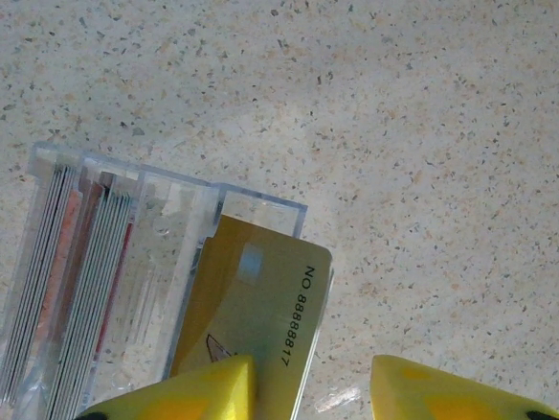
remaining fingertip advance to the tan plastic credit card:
1.6cm
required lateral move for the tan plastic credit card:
Left
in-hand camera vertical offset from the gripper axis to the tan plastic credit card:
1.6cm up
